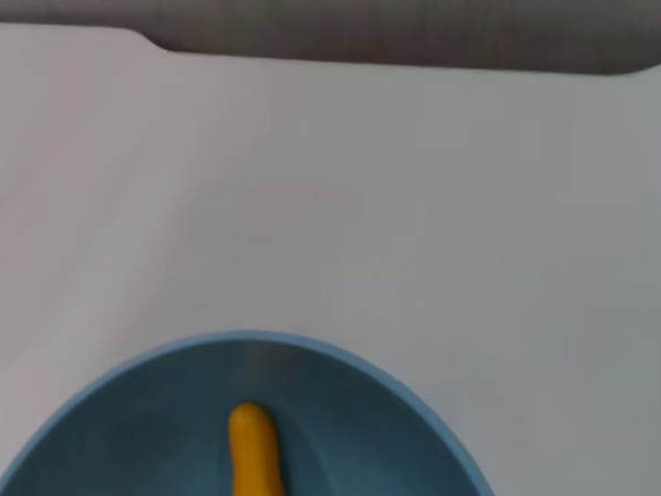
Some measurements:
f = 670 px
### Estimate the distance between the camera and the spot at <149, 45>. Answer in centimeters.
54 cm.

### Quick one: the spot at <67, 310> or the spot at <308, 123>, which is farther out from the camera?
The spot at <308, 123>.

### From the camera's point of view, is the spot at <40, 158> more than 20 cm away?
Yep.

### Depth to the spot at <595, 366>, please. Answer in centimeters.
32 cm.

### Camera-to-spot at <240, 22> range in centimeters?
55 cm.

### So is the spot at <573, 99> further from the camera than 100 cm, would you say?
Nope.

